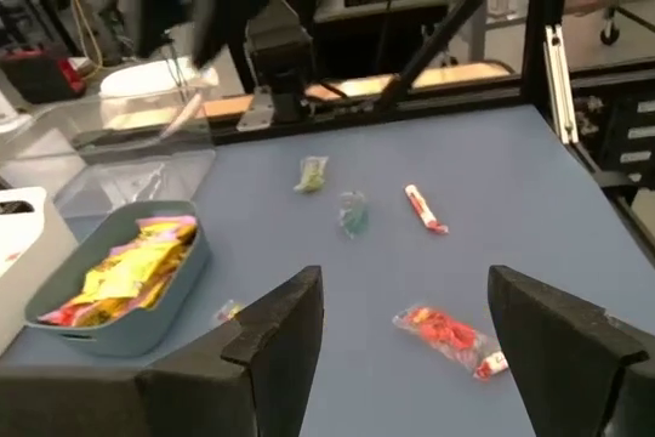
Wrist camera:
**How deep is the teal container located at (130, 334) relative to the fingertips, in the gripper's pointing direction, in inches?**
approximately 6.7 inches

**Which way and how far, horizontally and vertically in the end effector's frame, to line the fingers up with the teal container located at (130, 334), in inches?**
left 8.1 inches / down 5.4 inches

